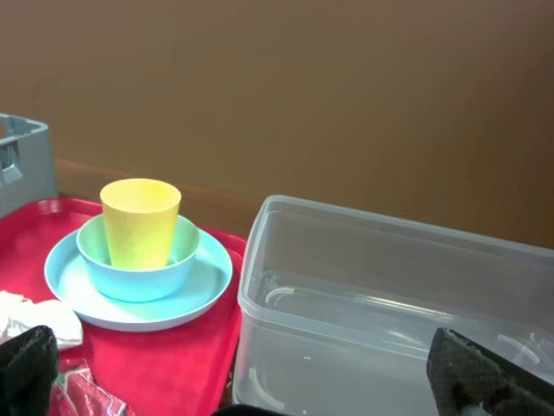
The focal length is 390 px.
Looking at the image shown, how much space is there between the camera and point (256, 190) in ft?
2.077

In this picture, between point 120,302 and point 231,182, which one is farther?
point 231,182

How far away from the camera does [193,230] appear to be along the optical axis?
0.397 m

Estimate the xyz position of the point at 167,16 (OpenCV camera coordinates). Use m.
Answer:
(-0.156, -0.273, 0.532)

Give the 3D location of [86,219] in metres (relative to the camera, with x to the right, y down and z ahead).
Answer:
(-0.243, 0.015, 0.471)

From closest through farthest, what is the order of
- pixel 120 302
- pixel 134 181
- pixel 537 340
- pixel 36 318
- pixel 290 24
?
pixel 36 318 < pixel 120 302 < pixel 134 181 < pixel 537 340 < pixel 290 24

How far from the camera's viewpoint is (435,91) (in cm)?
54.3

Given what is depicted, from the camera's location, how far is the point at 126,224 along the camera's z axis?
1.090 feet

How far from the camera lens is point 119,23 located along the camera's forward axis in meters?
0.542

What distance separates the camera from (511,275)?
40.4 centimetres

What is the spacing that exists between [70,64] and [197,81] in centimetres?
20.6

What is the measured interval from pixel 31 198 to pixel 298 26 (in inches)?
16.33

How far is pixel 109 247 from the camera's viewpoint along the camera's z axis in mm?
356

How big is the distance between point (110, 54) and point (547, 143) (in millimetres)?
639

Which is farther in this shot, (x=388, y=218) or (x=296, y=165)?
(x=296, y=165)

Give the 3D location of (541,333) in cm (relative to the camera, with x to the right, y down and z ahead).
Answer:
(26.4, 12.6, 41.2)

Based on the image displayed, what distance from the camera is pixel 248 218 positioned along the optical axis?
563mm

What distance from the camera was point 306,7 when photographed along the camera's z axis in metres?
0.514

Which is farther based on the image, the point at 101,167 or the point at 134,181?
the point at 101,167

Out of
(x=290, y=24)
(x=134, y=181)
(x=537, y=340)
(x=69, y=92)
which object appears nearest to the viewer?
(x=134, y=181)

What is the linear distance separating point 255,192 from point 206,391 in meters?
0.381

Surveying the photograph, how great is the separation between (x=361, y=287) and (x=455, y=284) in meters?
0.094

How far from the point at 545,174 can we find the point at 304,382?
50.4 centimetres
